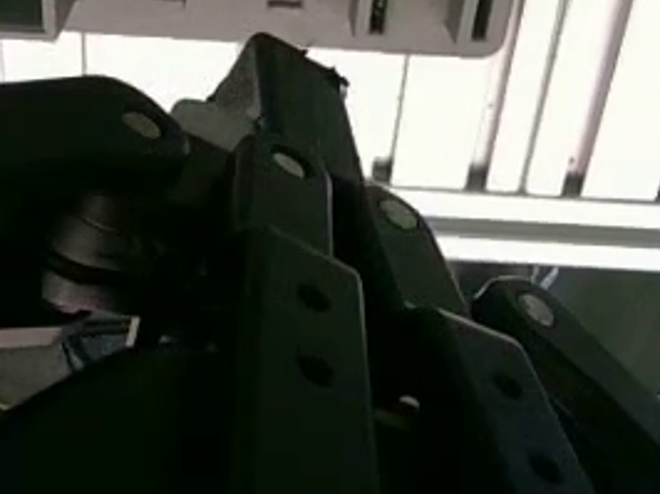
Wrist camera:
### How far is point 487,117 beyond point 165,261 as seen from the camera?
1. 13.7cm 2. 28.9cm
2

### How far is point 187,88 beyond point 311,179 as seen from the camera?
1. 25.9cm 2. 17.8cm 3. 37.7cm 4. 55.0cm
1

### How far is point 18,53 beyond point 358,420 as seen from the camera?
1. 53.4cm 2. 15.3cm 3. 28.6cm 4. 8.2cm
3

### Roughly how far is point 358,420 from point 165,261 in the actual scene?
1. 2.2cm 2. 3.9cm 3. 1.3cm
2

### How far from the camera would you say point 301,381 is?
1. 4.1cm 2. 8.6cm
2

